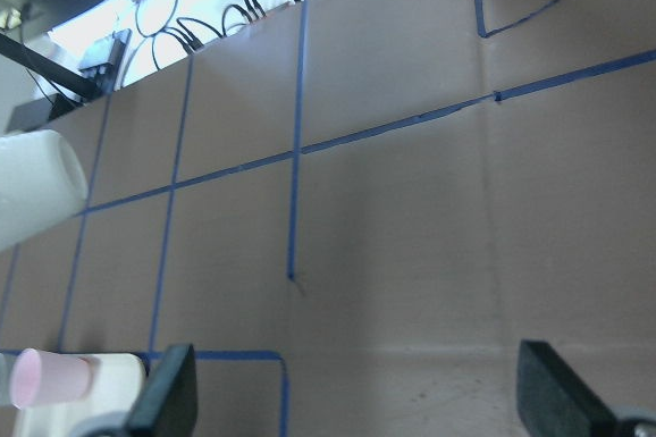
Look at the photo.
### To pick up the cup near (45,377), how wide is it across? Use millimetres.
65 mm.

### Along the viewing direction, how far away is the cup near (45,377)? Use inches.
28 in.

